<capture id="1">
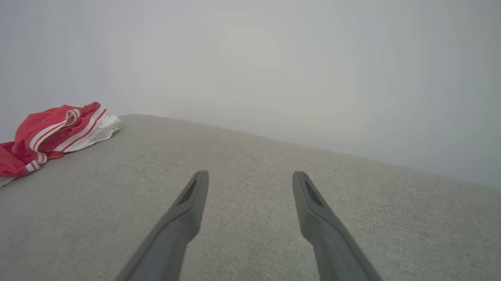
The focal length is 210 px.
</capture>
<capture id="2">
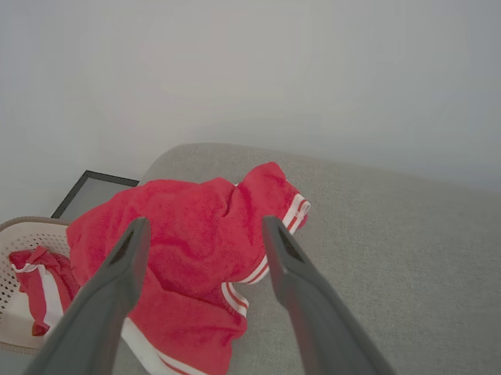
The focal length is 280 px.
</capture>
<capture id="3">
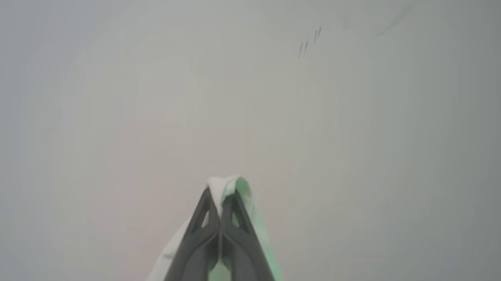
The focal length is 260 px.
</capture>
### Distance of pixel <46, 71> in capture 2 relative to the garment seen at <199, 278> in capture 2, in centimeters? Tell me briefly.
Straight line: 61.2 centimetres.

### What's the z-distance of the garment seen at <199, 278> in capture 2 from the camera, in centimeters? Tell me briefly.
Somewhere near 24.8 centimetres.

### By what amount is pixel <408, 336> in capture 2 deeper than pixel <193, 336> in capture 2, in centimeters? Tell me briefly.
Pixel <408, 336> in capture 2 is 5.7 centimetres farther back.

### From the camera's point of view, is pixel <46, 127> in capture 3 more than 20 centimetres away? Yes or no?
Yes

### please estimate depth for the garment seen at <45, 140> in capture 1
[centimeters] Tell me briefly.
Looks like 35.2 centimetres.

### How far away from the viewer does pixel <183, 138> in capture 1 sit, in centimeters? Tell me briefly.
That's 38.7 centimetres.

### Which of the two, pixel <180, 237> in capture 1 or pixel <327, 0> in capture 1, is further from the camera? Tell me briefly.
The farther one is pixel <327, 0> in capture 1.

